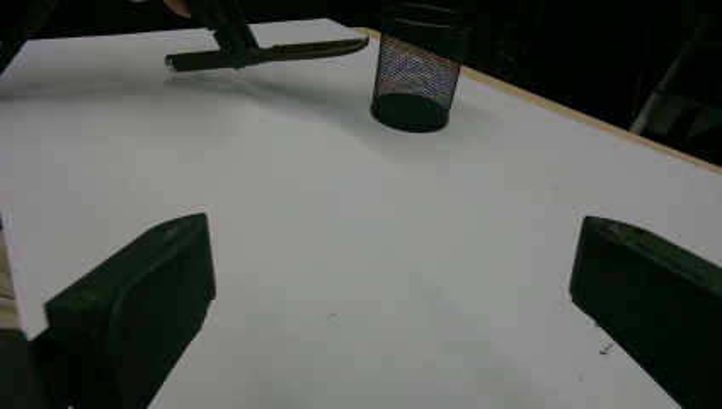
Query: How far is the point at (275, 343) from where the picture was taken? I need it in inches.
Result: Roughly 6.9 in.
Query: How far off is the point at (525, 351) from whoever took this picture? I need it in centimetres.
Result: About 18.5 cm.
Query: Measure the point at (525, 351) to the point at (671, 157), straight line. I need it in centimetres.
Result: About 31.9 cm, straight-line.
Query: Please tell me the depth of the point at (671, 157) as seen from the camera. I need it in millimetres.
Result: Its depth is about 369 mm.
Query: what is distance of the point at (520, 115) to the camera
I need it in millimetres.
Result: It's about 417 mm away.
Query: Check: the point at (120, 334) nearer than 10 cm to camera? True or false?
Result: True.
